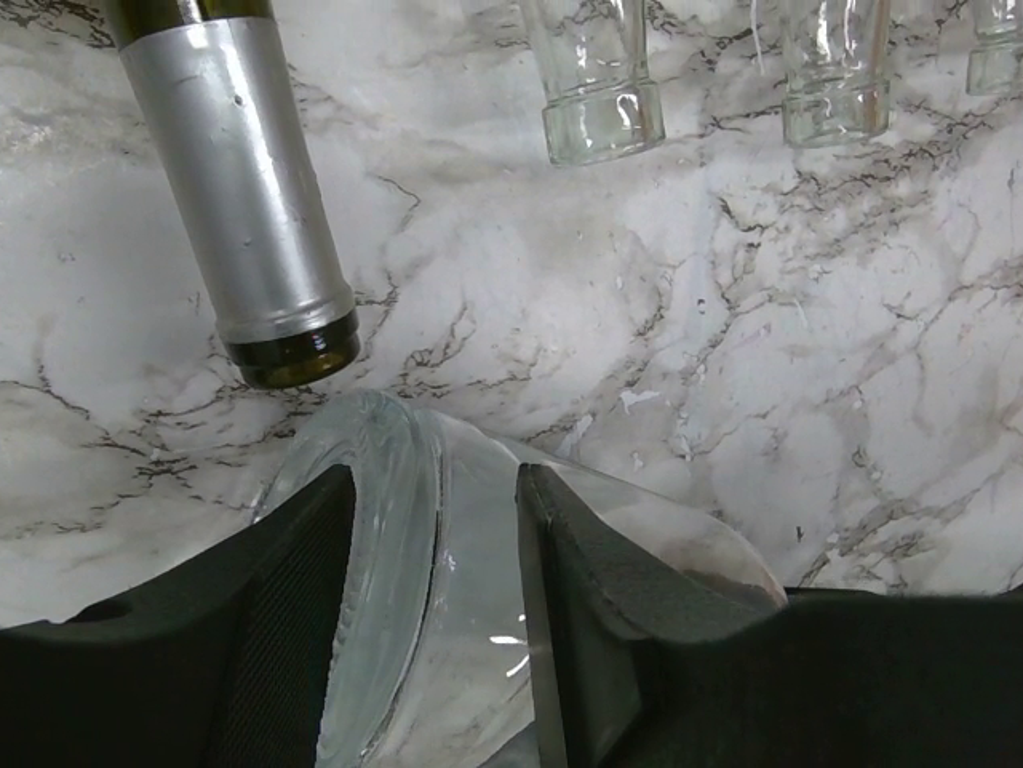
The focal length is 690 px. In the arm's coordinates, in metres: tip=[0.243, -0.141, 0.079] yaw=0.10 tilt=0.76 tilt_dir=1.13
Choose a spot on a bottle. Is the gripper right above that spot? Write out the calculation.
Bottle: at (200, 47)
Spot straight below the gripper: (344, 407)
Gap right in the picture ≈ -0.040 m
Gap up in the picture ≈ 0.083 m
Picture right, in the arm's axes = (cos(yaw), sin(yaw)) = (cos(0.10), sin(0.10)) = (0.995, 0.100)
Picture up, in the arm's axes = (-sin(yaw), cos(yaw)) = (-0.100, 0.995)
Move = gap right × picture right + gap up × picture up = -0.040 × (0.995, 0.100) + 0.083 × (-0.100, 0.995) = (-0.048, 0.079) m
New position = tip + move = (0.243, -0.141) + (-0.048, 0.079) = (0.195, -0.062) m
Length of the move = √((-0.048)² + 0.079²) = 0.092 m
Lined up (within 0.02 m)? 0.092 ≥ 0.02, so no
